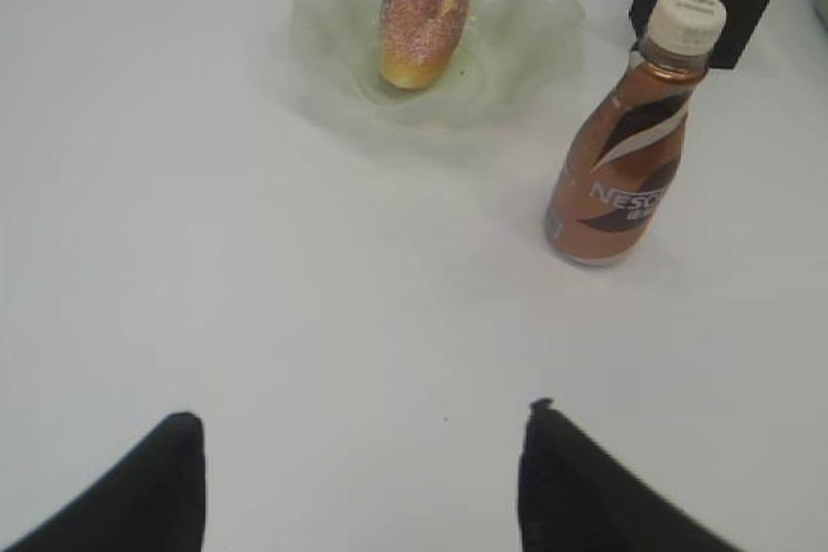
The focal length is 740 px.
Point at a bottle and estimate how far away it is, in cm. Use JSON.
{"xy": [623, 159], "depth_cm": 38.6}
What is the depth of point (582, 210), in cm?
41.9
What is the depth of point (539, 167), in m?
0.504
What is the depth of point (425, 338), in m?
0.412
